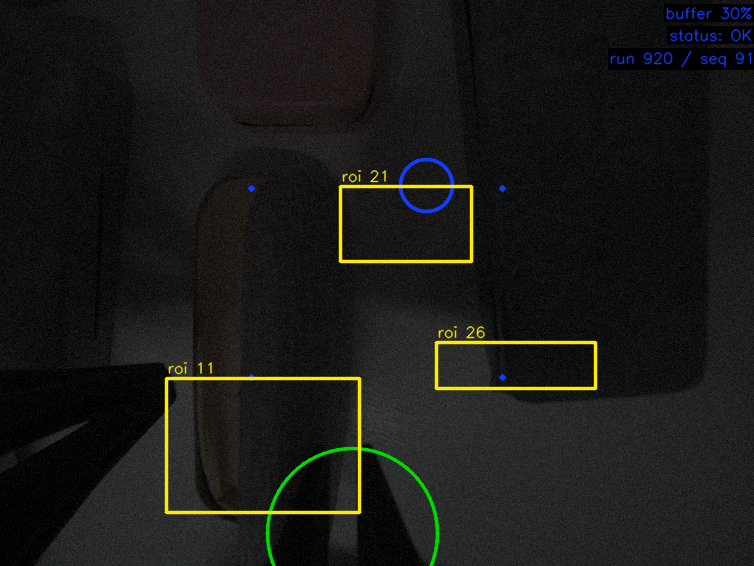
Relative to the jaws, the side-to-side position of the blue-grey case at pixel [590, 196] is 8cm to the right.
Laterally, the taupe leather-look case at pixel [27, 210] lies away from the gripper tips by 13cm to the left.
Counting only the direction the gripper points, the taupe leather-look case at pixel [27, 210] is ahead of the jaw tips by 7cm.
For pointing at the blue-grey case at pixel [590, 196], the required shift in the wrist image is up.
